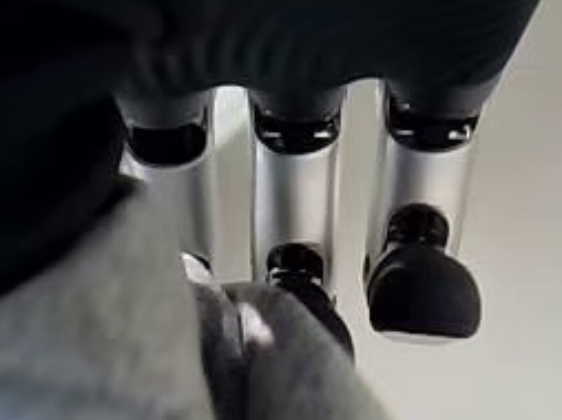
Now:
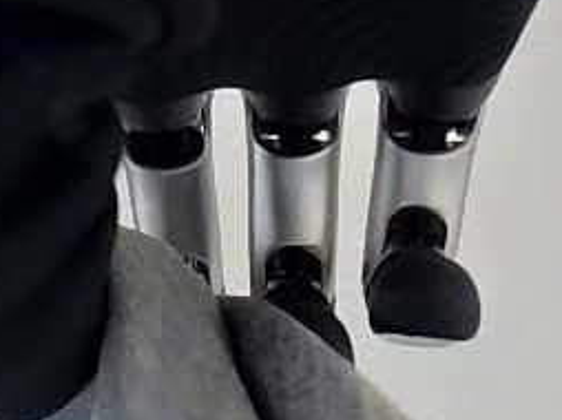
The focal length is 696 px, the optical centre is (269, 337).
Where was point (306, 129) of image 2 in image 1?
on the gripper
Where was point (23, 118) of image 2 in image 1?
on the gripper
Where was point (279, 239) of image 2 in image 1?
on the gripper
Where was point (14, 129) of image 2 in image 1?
on the gripper
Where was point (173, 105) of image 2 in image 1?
on the gripper
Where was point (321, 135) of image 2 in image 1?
on the gripper
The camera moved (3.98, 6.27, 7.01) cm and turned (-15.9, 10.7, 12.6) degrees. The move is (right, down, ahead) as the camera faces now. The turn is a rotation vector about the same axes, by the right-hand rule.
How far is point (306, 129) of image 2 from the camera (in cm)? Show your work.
Match in image 1: it moves with the camera, so can't triangulate
Depth by eye ~ 13.3 cm
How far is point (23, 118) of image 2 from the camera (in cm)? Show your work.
Match in image 1: it moves with the camera, so can't triangulate
Depth by eye ~ 6.1 cm
